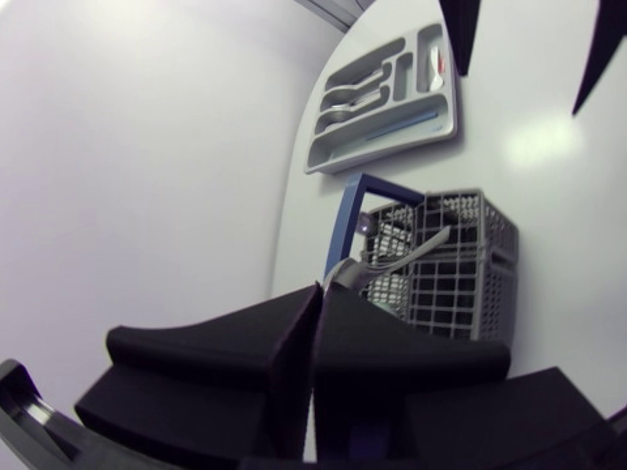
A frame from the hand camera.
What's the 3D distance pixel <409, 186> to pixel <191, 159> (centimetres)? Approx. 54 cm
farther from camera: pixel <571, 336> or pixel <135, 28>? Pixel <135, 28>
Estimate depth: pixel <417, 161>. Use centimetres. Approx. 45 cm
Relative to the camera, is pixel <191, 159> farther off than pixel <86, 171>? Answer yes or no. Yes
